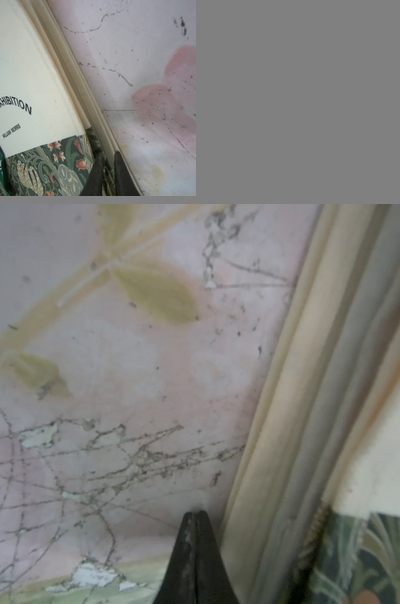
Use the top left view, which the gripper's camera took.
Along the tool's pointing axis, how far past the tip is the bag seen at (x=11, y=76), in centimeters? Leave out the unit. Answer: 6.3
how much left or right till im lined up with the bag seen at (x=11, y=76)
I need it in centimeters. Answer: left 11.6
